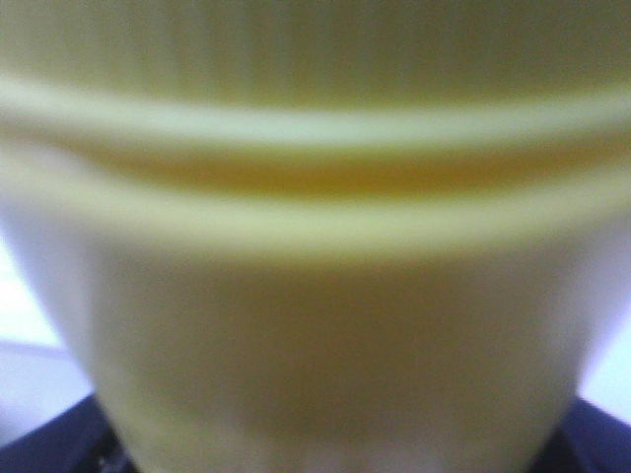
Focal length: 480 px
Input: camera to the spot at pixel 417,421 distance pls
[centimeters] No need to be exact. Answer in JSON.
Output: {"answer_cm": 7}
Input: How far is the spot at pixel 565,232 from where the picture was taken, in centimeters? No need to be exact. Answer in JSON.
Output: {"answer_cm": 25}
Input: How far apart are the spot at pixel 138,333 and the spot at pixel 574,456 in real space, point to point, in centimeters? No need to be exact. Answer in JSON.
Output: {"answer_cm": 18}
